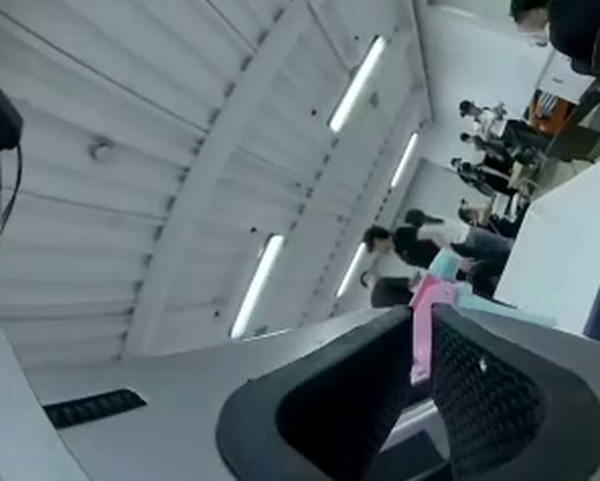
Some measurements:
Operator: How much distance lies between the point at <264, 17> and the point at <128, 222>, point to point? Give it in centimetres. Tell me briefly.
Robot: About 168 cm, straight-line.
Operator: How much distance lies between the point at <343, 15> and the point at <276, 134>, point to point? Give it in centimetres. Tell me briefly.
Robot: About 134 cm, straight-line.
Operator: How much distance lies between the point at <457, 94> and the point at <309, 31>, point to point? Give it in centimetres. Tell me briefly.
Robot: About 289 cm, straight-line.
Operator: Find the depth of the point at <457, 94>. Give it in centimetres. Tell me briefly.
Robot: Approximately 389 cm.
